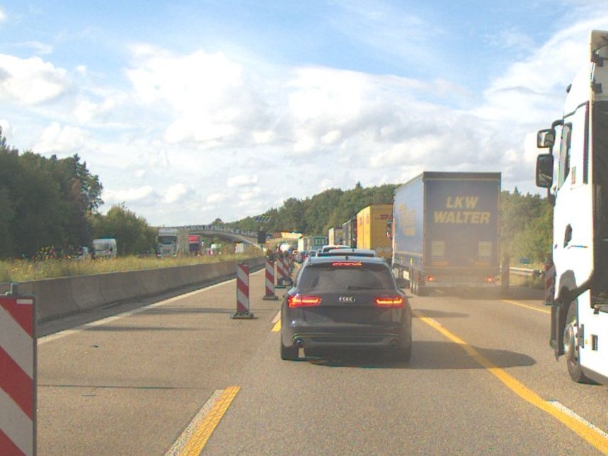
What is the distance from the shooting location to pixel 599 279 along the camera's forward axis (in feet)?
43.5

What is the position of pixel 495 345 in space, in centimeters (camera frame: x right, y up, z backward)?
(315, -184, -1864)

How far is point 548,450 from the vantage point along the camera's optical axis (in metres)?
8.78

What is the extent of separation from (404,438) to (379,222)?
182 ft

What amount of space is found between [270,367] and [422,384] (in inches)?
98.5

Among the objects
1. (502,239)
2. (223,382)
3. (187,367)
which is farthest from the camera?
(502,239)

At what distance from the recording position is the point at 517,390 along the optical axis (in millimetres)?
12719

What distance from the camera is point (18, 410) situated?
7.30 metres

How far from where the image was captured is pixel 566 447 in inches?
354

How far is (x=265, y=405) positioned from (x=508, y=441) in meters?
2.88

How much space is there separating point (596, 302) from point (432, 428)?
3.50m

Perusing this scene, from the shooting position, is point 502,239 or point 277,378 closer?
point 277,378

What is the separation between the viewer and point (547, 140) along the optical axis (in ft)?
47.2

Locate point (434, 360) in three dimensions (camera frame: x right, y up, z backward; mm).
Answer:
(1882, -1810, -16364)

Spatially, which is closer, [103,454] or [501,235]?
[103,454]

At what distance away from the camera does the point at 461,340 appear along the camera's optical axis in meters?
19.6

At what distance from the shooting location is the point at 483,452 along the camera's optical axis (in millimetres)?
8776

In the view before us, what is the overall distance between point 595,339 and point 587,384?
2.90 feet

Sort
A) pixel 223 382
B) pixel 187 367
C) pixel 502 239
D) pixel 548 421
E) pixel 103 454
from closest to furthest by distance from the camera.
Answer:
pixel 103 454 → pixel 548 421 → pixel 223 382 → pixel 187 367 → pixel 502 239

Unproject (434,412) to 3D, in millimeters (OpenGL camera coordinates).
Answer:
(1258, -1690, -10935)

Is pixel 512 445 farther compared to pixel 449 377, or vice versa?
pixel 449 377

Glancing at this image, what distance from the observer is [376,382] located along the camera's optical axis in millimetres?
13449

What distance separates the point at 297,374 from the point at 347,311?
56.3 inches
